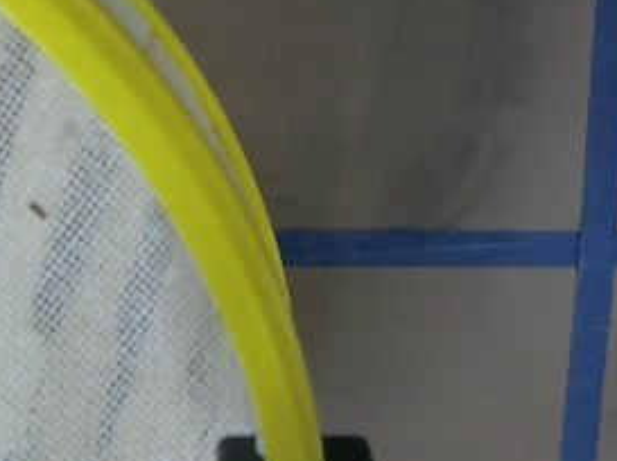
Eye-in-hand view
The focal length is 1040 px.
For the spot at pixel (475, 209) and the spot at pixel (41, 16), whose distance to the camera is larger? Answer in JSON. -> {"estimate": "spot at pixel (475, 209)"}
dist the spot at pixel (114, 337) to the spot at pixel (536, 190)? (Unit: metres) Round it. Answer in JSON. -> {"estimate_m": 0.14}
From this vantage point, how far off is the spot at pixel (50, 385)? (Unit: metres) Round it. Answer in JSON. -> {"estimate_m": 0.17}
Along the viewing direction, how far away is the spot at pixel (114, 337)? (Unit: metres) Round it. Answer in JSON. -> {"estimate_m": 0.17}
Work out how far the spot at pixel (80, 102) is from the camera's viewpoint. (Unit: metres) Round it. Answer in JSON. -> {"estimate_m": 0.15}
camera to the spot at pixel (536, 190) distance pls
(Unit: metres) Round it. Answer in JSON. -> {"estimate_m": 0.27}
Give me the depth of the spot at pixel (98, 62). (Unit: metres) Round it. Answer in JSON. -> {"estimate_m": 0.11}
